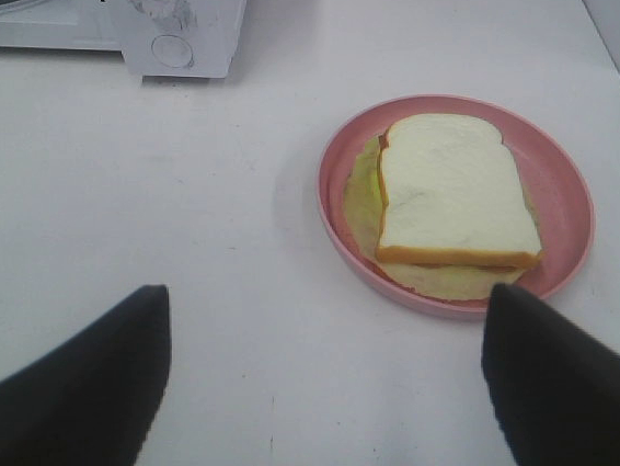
> Is the pink plate at 554,183 left or right of the robot hand? Answer in a sentence.
The lateral correction needed for the pink plate at 554,183 is to the right.
> How far does the hand have to reach forward to get level with the pink plate at 554,183? Answer in a sentence.
Along the gripper's pointing direction, the pink plate at 554,183 lies ahead of the fingertips by 317 mm.
> Say whether the white microwave at 162,2 is less than 600 mm from the pincer tips.
Yes.
